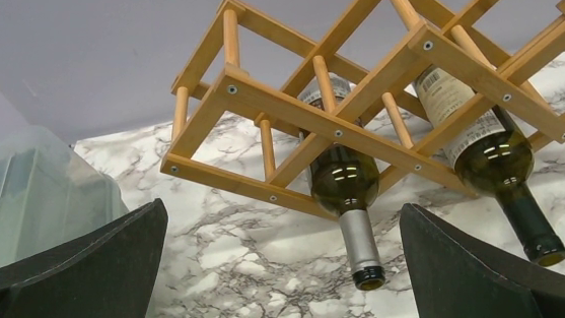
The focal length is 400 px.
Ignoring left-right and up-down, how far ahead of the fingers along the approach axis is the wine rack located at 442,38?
18.0 cm
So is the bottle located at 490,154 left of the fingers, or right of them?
right
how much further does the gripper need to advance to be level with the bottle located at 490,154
16.4 cm
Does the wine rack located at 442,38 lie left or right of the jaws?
right
